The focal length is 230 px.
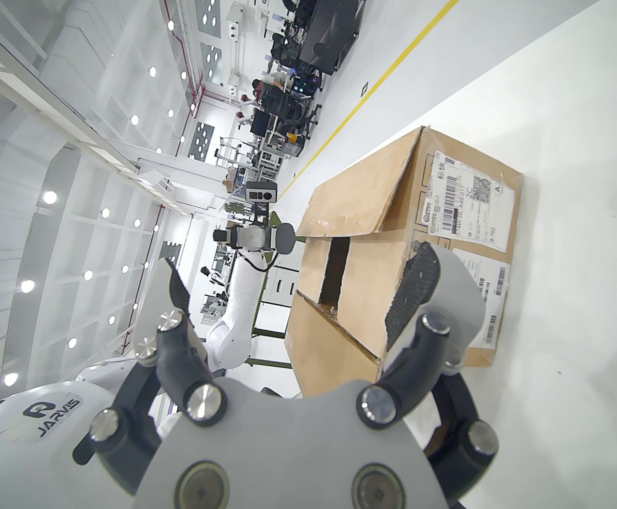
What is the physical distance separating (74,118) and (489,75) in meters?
5.286

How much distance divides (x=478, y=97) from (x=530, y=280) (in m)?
0.294

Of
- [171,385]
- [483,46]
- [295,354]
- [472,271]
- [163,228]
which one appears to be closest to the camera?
[171,385]

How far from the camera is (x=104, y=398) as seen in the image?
1.089 feet

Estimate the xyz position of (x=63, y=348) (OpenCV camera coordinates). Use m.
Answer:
(-5.174, 2.314, 4.713)

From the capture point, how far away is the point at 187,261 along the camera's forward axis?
660.9 centimetres

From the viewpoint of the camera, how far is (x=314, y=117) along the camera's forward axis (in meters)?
3.999

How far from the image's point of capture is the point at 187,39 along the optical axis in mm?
5209

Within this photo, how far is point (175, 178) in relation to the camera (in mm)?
5764

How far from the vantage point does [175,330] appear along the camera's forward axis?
0.075m

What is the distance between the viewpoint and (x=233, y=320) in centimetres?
59.1

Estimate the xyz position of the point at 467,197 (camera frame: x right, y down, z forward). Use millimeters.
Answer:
(177, -49, 230)

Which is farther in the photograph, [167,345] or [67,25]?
[67,25]

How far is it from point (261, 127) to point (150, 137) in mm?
3353

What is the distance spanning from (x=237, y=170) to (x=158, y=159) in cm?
188.3

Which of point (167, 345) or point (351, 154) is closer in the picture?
point (167, 345)

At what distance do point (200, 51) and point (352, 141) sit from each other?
5.850m

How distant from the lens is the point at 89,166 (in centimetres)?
453.6

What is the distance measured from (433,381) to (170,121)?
25.053 feet

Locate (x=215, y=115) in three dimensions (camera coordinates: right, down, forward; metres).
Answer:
(-2.220, -3.443, 6.066)

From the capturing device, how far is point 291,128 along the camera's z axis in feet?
13.950

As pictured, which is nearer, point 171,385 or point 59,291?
point 171,385

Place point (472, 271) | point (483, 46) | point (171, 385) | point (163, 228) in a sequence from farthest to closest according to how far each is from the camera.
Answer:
1. point (163, 228)
2. point (483, 46)
3. point (472, 271)
4. point (171, 385)
